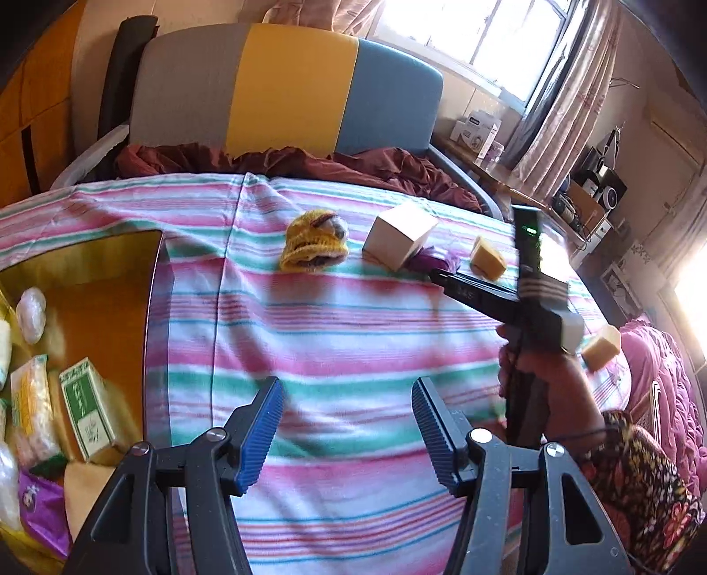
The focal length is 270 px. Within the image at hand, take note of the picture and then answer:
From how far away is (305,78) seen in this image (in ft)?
2.041

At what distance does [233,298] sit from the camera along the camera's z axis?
0.706 feet

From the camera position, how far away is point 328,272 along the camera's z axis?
0.904 ft

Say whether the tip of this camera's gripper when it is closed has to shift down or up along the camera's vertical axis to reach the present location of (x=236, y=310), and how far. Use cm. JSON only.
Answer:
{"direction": "up", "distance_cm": 3.3}

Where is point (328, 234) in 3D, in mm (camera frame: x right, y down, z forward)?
(-17, -69, 247)

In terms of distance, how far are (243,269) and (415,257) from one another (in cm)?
19.7

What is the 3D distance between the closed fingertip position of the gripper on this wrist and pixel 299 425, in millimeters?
67

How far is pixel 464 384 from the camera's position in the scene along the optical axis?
23.4cm

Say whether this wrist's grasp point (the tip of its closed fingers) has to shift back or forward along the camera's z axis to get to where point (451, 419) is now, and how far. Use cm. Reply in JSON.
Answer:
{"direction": "back", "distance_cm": 4.7}

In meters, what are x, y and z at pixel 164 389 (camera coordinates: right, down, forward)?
(-0.123, 0.054, 0.147)

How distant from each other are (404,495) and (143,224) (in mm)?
364

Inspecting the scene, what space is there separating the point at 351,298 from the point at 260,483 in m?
0.181

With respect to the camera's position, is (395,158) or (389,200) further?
(395,158)

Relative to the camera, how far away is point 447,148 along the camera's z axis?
105.0 centimetres

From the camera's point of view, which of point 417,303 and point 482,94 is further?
point 482,94

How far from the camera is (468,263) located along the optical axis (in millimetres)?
391

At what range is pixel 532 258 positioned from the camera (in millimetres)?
170

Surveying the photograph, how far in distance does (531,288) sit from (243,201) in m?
0.341

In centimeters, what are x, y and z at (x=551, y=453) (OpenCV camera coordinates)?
(6.4, 4.5, 5.8)

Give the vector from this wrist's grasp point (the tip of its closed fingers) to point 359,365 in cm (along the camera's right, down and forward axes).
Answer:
(1.0, 1.1, 8.5)

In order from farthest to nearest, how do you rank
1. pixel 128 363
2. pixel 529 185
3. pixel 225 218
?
1. pixel 529 185
2. pixel 225 218
3. pixel 128 363

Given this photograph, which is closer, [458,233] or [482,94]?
[458,233]

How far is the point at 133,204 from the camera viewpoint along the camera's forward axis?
266 millimetres

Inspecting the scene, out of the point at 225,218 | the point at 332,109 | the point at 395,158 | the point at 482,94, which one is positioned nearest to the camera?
the point at 225,218

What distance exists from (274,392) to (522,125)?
1.891 meters

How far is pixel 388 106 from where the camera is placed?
0.754m

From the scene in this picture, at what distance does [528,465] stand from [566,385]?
129mm
